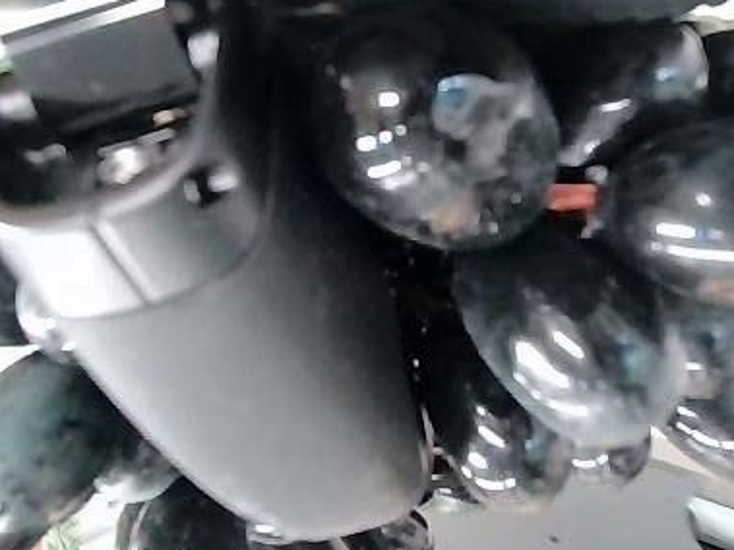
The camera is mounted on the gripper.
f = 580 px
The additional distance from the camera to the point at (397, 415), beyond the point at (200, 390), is 2.1 cm.
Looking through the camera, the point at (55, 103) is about 5.7 cm away.
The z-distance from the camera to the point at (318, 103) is 6.0 cm.
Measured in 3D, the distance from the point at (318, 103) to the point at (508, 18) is 2.4 cm.
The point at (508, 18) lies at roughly 6.3 cm from the camera.
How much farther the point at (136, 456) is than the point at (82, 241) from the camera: 3.4 cm.
